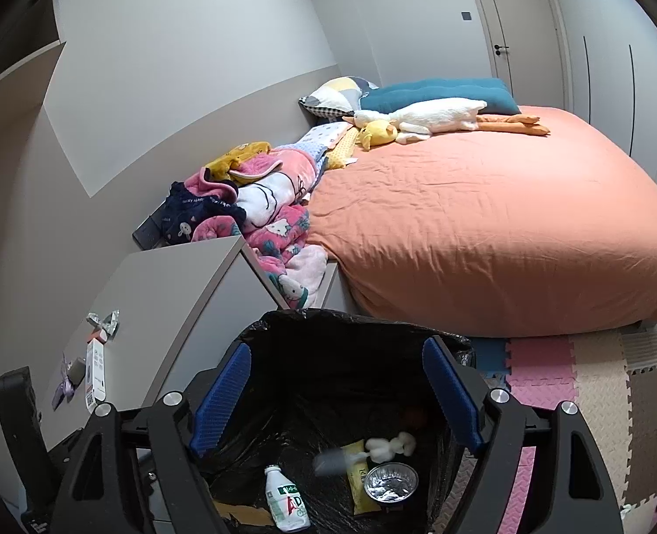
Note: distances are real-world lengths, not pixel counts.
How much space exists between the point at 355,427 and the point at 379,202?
2.343 feet

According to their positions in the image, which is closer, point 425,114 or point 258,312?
point 258,312

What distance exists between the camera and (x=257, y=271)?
48.5 cm

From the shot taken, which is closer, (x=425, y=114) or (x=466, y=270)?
(x=466, y=270)

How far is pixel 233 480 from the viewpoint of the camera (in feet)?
1.10

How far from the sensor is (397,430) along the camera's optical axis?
0.39 m

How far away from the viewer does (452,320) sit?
0.78m

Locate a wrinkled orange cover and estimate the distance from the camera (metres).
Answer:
(489,223), 0.674 metres

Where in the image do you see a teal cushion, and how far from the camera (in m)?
(440, 92), 1.292 m

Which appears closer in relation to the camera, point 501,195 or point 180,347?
point 180,347

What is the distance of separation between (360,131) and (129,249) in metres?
1.34

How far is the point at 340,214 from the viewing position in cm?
91.7

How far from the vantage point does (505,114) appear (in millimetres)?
1163

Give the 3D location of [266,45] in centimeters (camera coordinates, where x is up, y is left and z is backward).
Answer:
(135.9, 39.6, -120.5)

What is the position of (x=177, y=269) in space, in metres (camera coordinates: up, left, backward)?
(-0.003, 0.282, -0.446)

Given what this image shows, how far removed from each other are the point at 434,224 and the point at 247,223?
21.41 inches

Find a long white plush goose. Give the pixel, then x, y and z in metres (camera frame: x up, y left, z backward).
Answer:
(427, 115), at (0.803, -0.512, -1.190)

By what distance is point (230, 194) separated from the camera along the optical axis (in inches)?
27.29

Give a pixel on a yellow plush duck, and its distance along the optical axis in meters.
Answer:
(377, 133), 1.244 meters

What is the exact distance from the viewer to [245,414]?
0.39 meters

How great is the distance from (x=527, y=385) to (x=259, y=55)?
202.4cm
